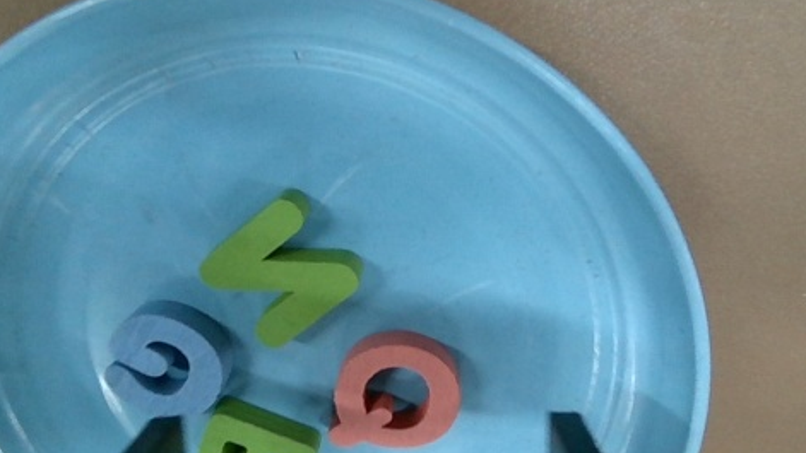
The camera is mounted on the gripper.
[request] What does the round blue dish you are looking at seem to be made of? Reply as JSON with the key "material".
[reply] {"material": "plastic"}
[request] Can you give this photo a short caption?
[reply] Colorful foam-like letters on a blue plate
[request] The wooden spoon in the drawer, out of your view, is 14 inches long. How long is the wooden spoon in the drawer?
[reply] 14 inches
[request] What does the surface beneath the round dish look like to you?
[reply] A plain brown surface
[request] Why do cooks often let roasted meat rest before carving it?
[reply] Resting helps the meat hold on to its juices when it is cut.
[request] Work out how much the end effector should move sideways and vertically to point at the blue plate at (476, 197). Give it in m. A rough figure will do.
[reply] Right: 0.03 m, then up: 0.06 m.
